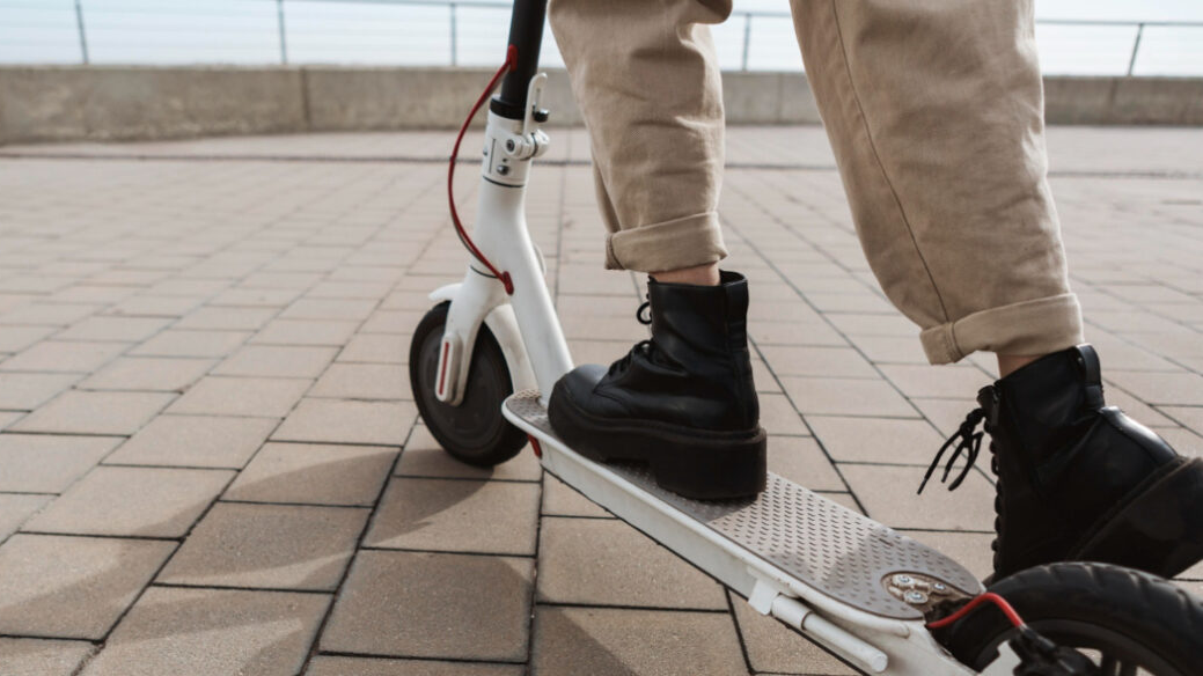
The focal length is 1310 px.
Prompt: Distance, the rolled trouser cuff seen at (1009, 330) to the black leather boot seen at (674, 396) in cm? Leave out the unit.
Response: 30.6

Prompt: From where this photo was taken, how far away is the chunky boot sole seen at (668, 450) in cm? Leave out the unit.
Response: 122.9

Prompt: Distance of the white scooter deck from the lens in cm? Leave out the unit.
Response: 118.1

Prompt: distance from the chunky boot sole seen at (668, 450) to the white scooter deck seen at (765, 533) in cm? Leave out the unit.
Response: 12.0

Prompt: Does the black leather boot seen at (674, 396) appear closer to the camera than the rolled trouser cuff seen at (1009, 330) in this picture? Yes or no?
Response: No.

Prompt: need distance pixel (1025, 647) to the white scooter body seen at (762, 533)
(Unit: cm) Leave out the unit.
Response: 28.1

